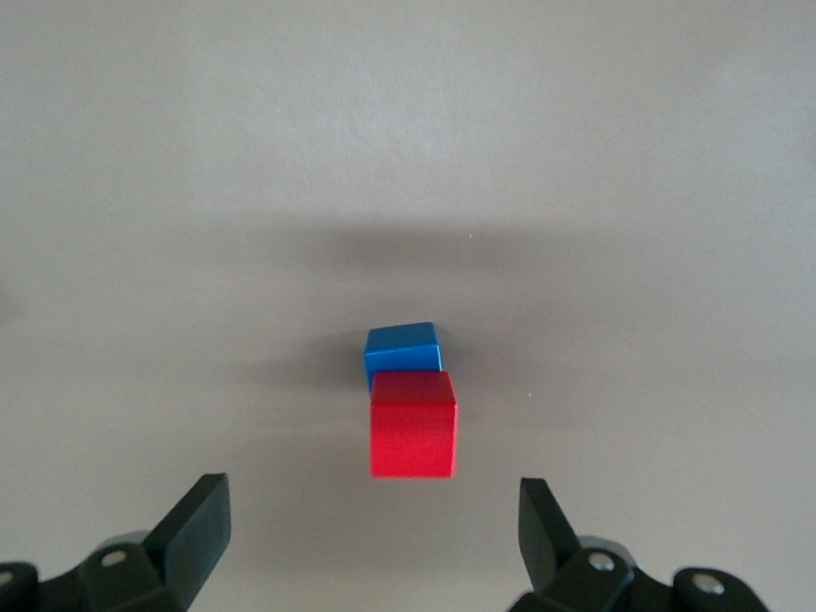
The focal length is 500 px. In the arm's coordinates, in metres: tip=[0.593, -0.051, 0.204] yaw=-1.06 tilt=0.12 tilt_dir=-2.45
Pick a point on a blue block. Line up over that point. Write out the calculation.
Blue block: at (398, 347)
Spot straight below the gripper: (387, 334)
Offset right in the image: about 0.007 m
Offset up in the image: about -0.003 m
Image right, in the arm's axes = (cos(yaw), sin(yaw)) = (cos(-1.06), sin(-1.06)) = (0.489, -0.872)
Image up, in the arm's axes = (-sin(yaw), cos(yaw)) = (0.872, 0.489)
Move = offset right * image right + offset up * image up = 0.007 * (0.489, -0.872) + (-0.003) * (0.872, 0.489) = (0.001, -0.008) m
Target = tip + move = (0.593, -0.051) + (0.001, -0.008) = (0.594, -0.059) m
Length of the move = sqrt(0.001^2 + (-0.008)^2) = 0.008 m
Lined up to begin with (within 0.02 m)? 0.008 < 0.02, so yes
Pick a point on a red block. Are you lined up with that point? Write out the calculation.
Red block: at (415, 408)
Spot straight below the gripper: (387, 334)
Offset right in the image: about 0.016 m
Offset up in the image: about -0.023 m
Image right, in the arm's axes = (cos(yaw), sin(yaw)) = (cos(-1.06), sin(-1.06)) = (0.489, -0.872)
Image up, in the arm's axes = (-sin(yaw), cos(yaw)) = (0.872, 0.489)
Move = offset right * image right + offset up * image up = 0.016 * (0.489, -0.872) + (-0.023) * (0.872, 0.489) = (-0.012, -0.025) m
Target = tip + move = (0.593, -0.051) + (-0.012, -0.025) = (0.581, -0.076) m
Length of the move = sqrt((-0.012)^2 + (-0.025)^2) = 0.028 m
Lined up (within 0.02 m)? 0.028 >= 0.02, so no
